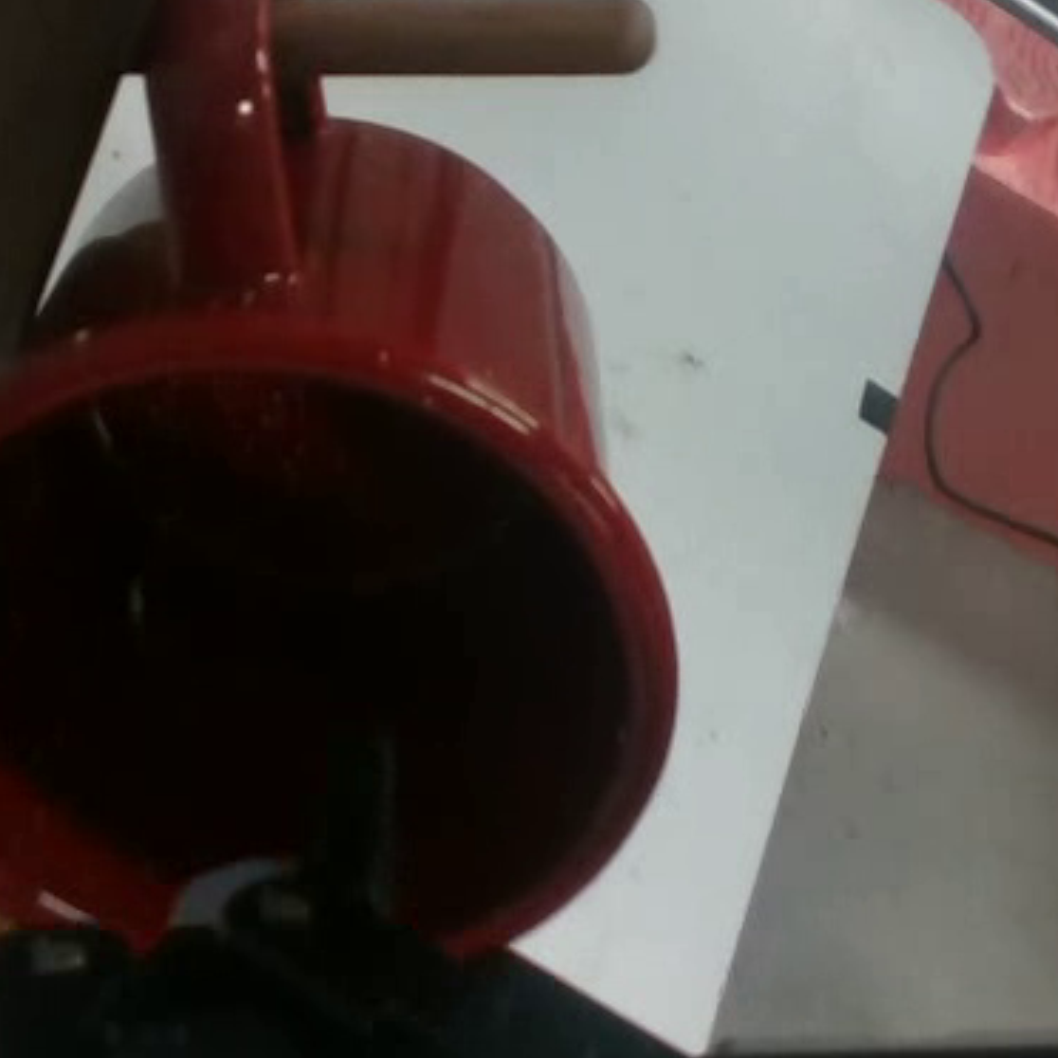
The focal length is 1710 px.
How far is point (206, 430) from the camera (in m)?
0.288
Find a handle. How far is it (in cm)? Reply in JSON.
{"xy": [220, 118], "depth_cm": 19.4}
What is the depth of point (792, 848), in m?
1.156
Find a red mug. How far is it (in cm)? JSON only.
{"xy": [277, 501], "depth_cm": 29.3}
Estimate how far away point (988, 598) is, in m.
1.324
